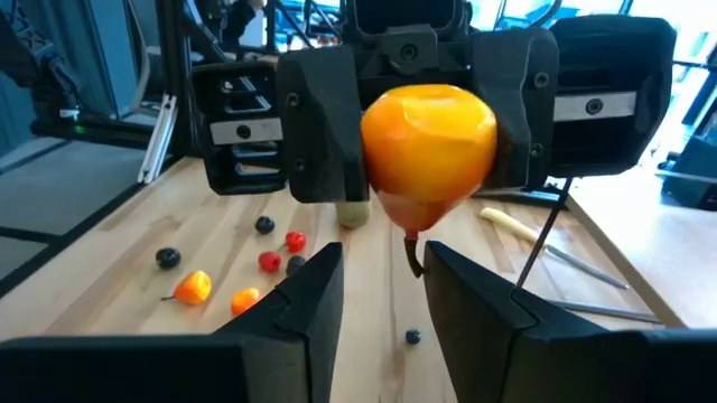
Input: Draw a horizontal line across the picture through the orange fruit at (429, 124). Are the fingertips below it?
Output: Yes
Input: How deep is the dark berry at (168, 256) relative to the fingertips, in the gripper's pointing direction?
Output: ~25.2 cm
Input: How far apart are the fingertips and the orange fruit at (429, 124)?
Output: ~5.0 cm
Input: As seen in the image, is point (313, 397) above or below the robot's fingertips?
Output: Below
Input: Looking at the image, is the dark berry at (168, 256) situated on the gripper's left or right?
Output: Left
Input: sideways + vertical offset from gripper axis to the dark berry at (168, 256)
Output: Left by 21.4 cm, then down by 14.2 cm
